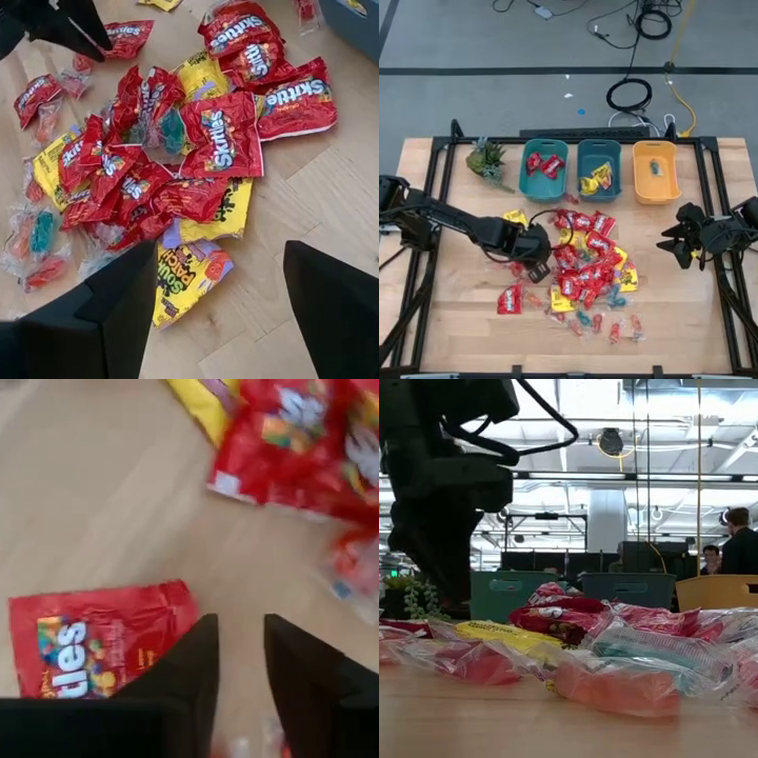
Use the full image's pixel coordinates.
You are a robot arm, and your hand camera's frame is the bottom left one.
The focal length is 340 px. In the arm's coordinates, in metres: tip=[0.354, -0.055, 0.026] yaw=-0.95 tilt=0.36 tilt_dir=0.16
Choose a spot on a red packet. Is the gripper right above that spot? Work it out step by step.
Red packet: at (96, 646)
Going straight down, the gripper lands at: (219, 615)
Error right in the image ≈ -0.049 m
Error up in the image ≈ -0.010 m
Image right, in the arm's axes = (cos(yaw), sin(yaw)) = (cos(-0.95), sin(-0.95)) = (0.582, -0.813)
Image up, in the arm's axes = (-sin(yaw), cos(yaw)) = (0.813, 0.582)
Move = error right * image right + error up * image up = -0.049 * (0.582, -0.813) + (-0.010) * (0.813, 0.582) = (-0.037, 0.034) m
Goal = tip + move = (0.354, -0.055) + (-0.037, 0.034) = (0.317, -0.021) m
Length of the move = sqrt((-0.037)^2 + 0.034^2) = 0.050 m
Lined up (within 0.02 m)? 0.050 >= 0.02, so no
